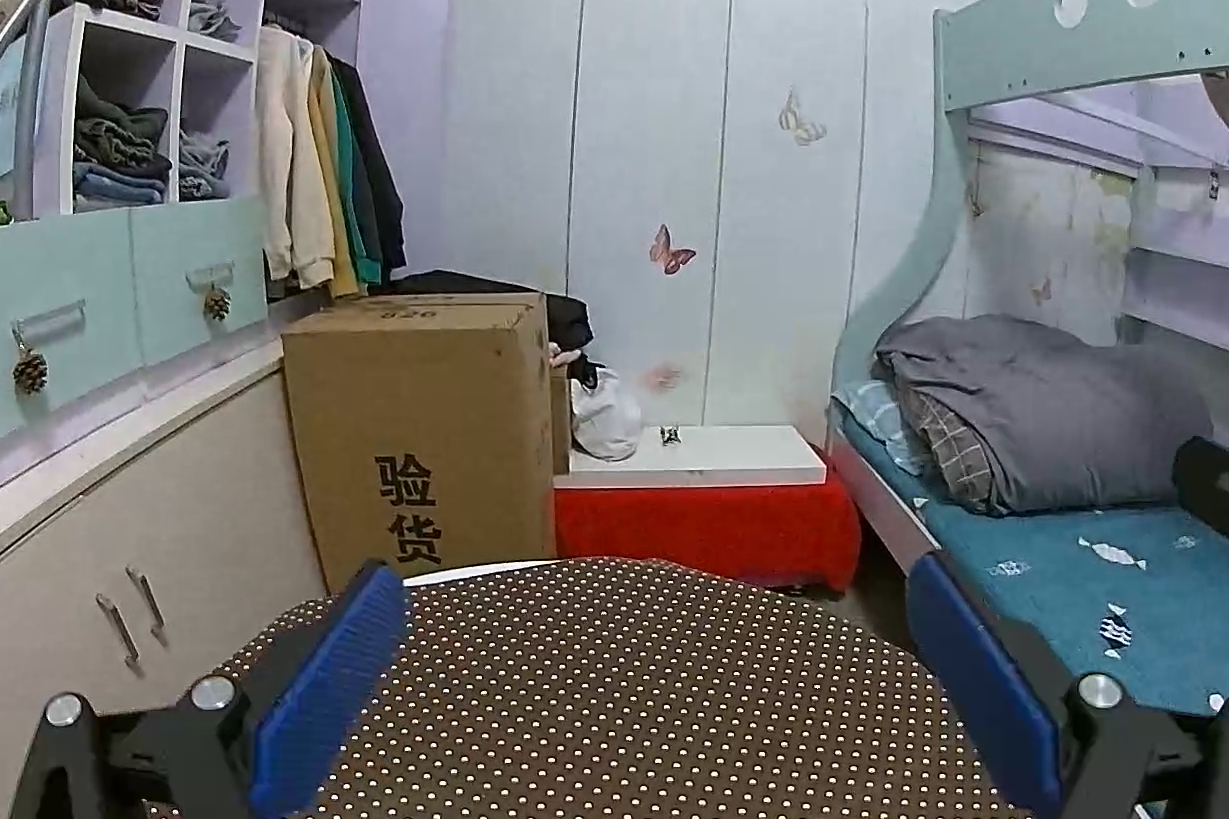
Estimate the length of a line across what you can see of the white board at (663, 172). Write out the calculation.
True size ≈ 39.1 cm
Endpoints: (574, 167), (719, 176)
Apparent size = √((719 − 574)² + (176 − 167)²) = 145 px
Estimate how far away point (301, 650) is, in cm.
7.6
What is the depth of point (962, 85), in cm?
139.2
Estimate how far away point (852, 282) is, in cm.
169.5
